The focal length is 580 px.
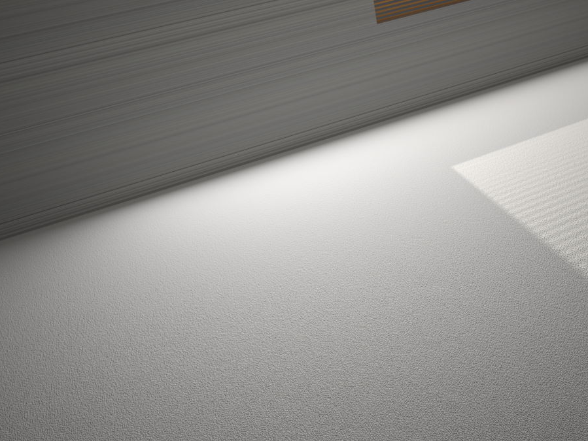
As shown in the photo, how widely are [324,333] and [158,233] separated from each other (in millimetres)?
1341

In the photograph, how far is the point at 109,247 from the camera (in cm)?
293

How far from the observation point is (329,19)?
3635mm

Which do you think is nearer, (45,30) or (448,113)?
(45,30)

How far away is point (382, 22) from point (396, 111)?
25.6 inches

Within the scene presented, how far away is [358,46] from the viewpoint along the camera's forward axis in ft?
12.4

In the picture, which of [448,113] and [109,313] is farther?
[448,113]

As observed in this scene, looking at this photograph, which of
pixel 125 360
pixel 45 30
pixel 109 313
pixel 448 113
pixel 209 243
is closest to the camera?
pixel 125 360

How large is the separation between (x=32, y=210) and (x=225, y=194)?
1.14m

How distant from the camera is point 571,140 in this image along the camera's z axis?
3.01 m

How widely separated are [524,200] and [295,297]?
3.61 feet

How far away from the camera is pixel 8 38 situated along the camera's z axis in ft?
9.88

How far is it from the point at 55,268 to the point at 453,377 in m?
2.00

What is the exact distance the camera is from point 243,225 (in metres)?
2.85

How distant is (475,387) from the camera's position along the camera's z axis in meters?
1.59

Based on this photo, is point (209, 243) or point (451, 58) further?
point (451, 58)

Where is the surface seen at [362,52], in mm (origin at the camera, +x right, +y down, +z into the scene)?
(457, -1125, 3792)

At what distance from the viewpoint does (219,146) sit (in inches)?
143

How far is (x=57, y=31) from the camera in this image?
10.1 feet

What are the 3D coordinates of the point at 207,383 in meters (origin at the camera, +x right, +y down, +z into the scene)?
(-0.27, 0.50, 1.82)

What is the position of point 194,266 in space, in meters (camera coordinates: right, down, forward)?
(-0.43, 0.20, 2.55)

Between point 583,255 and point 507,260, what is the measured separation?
9.9 inches

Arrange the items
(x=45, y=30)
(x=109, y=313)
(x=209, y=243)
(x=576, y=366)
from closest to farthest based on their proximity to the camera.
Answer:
(x=576, y=366) → (x=109, y=313) → (x=209, y=243) → (x=45, y=30)
